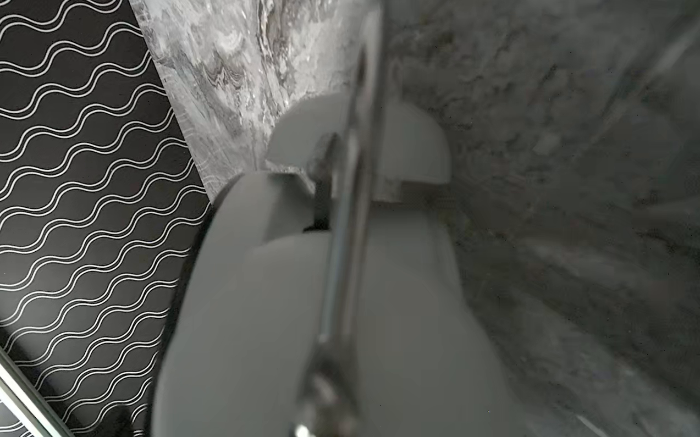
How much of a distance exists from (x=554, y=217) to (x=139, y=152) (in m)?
0.582

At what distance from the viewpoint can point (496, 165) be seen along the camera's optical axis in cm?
10.0

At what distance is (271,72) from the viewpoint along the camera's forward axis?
180 millimetres

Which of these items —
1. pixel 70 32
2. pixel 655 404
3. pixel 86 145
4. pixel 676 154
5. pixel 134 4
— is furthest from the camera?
pixel 86 145

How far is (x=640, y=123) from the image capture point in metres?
0.073

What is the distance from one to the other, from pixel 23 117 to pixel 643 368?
635 mm

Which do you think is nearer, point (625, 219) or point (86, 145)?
point (625, 219)

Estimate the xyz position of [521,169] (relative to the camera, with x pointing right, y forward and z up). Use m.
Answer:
(0.039, 0.095, 0.011)

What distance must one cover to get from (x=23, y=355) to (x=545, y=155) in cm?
72.6

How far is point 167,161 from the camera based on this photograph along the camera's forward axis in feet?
1.824

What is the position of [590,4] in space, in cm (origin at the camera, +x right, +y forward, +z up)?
(3.9, 7.1, 3.4)

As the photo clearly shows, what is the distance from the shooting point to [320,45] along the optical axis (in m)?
0.138

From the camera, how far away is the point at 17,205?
1.479 feet

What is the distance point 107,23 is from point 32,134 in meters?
0.181

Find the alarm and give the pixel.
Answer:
(237,350)

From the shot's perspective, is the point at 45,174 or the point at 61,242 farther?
the point at 61,242

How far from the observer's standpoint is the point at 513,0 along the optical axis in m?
0.080

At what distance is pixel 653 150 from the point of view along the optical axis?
7.4 cm
